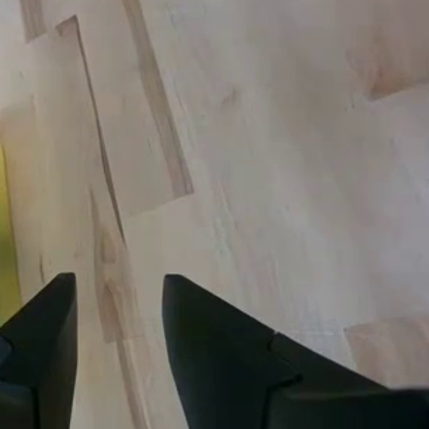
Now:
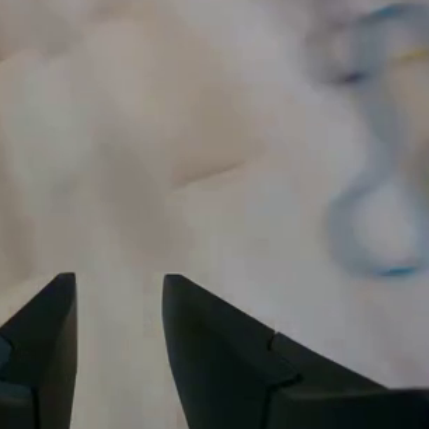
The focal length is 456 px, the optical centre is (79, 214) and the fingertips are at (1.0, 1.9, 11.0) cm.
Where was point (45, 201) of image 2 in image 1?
[205, 115]
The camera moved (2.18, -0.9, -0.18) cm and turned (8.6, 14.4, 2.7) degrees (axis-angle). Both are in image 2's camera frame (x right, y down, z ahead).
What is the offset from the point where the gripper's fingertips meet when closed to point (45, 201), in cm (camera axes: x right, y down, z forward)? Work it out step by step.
Match in image 1: (205, 115)
Lens distortion: small
Without the rotation = (205, 115) rotated by (-8.6, -14.4, -2.7) degrees = (83, 185)
Shift in x = 83 - 45 = 38 px
Pixels from centre = 83 - 79 = 4 px
Depth = (focal length * move right - pixels from centre * move ahead) / shift = (456 * 2.18 - 4 * (-0.18)) / 38 = (994.08 - (-0.72)) / 38 = 994.8 / 38 = 26.2 cm
Right of the camera = (x - centre x) * depth / focal length = (45 - 79) * 26.2 / 456 = -2.0 cm
Down from the camera = (y - centre y) * depth / focal length = (201 - 214) * 26.2 / 456 = -0.7 cm
From the fingertips = (right, down, depth) - fingertips = (-2.0, -0.7, 26.2) - (1.0, 1.9, 11.0) = (-3.0, -2.6, 15.2) cm
Is that point where the fingertips would close? no
